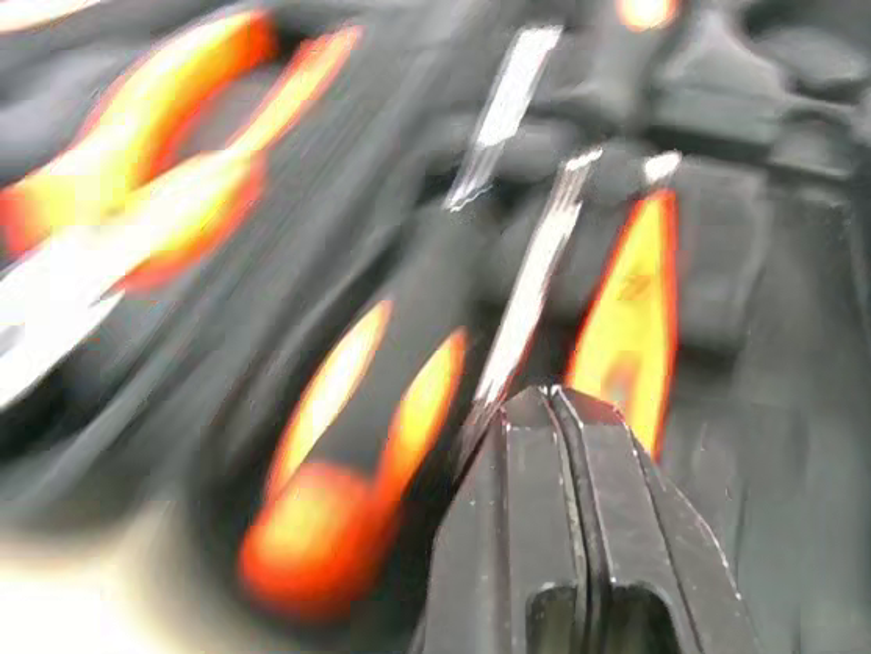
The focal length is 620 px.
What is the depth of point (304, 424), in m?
0.108
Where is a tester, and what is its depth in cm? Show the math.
Location: (626, 319)
Opposite edges: (590, 309), (678, 326)
Span in the image = sqrt((678 - 590)^2 + (326 - 309)^2) = 90 px
Physical span ≈ 2.0 cm
Distance from the camera = focal length * physical span / span in the image = 620 * 2.0 / 90 = 13.8 cm
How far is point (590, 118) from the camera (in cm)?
16.7
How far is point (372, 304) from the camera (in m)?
0.124
